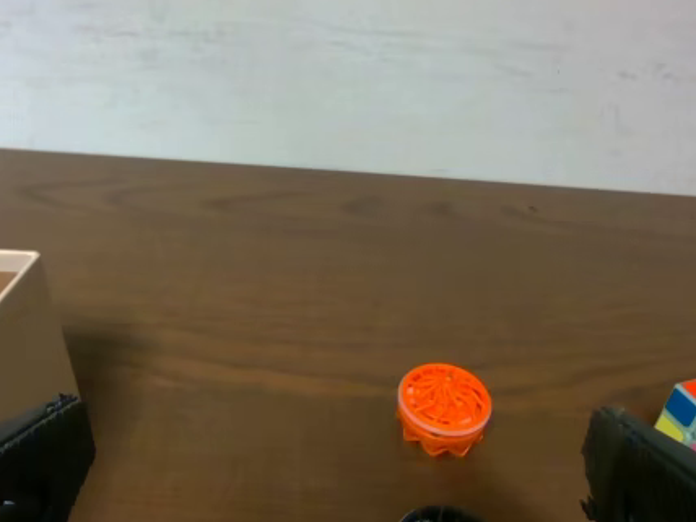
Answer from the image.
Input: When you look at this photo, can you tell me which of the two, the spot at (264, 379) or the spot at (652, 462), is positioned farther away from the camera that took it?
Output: The spot at (264, 379).
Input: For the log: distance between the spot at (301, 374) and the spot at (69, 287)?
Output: Roughly 20 centimeters.
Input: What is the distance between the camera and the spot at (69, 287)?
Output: Roughly 40 centimeters.
